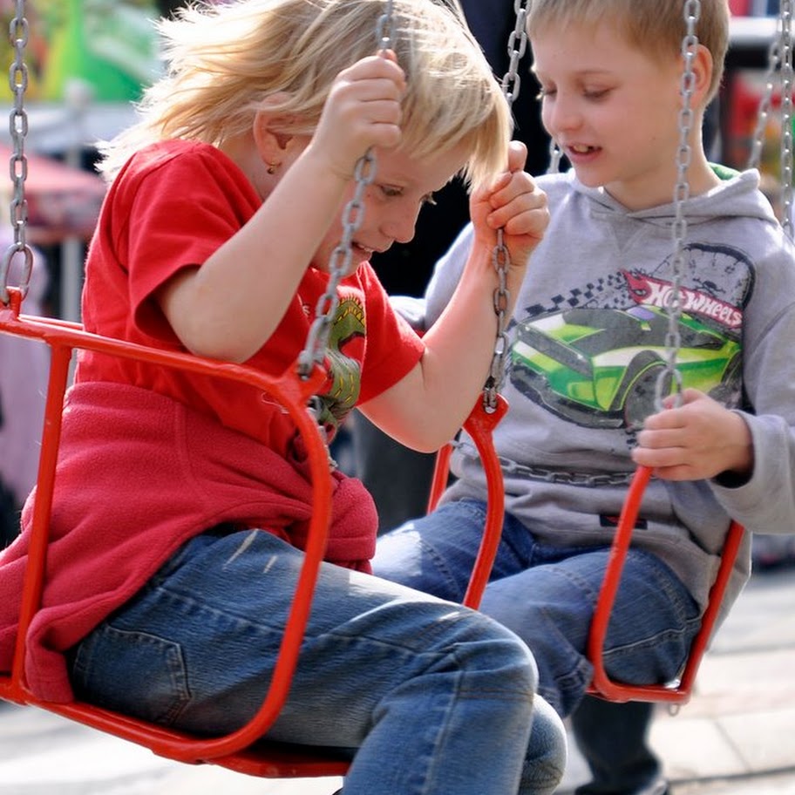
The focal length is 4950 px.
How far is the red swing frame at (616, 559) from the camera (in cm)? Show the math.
Opposite edges: (427, 501), (720, 613)
Real size ≈ 27.5 cm
Apparent size = √((720 - 427)² + (613 - 501)²) = 314 px
Depth = focal length × real size / apparent size = 4950 × 27.5 / 314 = 433.5 cm
